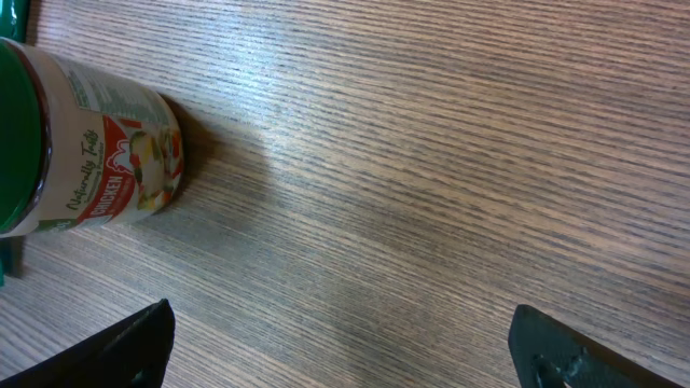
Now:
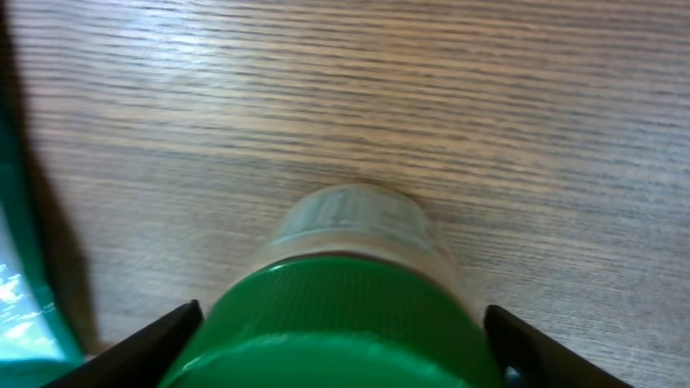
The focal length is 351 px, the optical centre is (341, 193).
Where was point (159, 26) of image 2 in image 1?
[115, 33]
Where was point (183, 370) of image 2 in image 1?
on the gripper
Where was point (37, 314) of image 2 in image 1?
out of view
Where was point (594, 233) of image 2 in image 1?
[388, 236]
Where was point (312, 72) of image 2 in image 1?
[196, 73]
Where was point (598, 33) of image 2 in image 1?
[390, 64]
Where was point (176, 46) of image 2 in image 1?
[121, 47]
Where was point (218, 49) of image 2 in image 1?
[144, 51]
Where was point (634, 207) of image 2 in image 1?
[422, 217]
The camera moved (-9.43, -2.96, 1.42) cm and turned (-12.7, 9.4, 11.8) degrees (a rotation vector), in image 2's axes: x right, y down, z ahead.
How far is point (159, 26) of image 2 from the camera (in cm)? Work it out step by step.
In image 1: (115, 33)
Lens distortion: small
Without the rotation = (115, 33) rotated by (12.7, -9.4, -11.8) degrees = (-66, -33)
Disparity in x = -66 - 159 = -225 px
Pixels from centre = -66 - 341 = -407 px
Depth = (focal length * move right - pixels from centre * move ahead) / disparity = (351 * (-9.43) - (-407) * 1.42) / (-225) = (-3309.93 - (-577.94)) / (-225) = -2731.99 / (-225) = 12.1 cm
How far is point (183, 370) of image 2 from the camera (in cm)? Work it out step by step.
In image 1: it moves with the camera, so can't triangulate
Depth by eye ~ 5.8 cm
